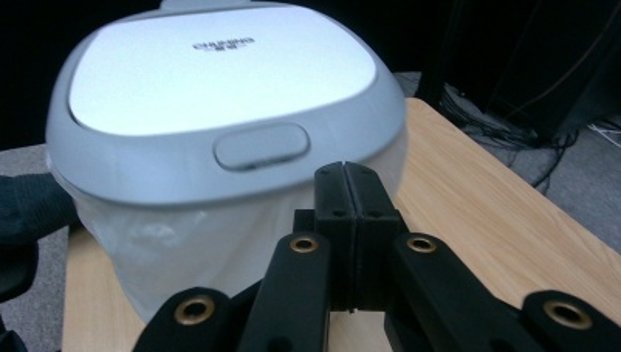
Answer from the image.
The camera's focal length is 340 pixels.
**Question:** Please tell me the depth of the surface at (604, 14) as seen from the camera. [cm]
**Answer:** 107.3

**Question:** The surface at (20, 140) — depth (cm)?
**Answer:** 116.8

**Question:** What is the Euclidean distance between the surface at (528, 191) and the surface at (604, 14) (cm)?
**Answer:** 101.6

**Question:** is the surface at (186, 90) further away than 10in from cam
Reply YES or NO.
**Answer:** NO

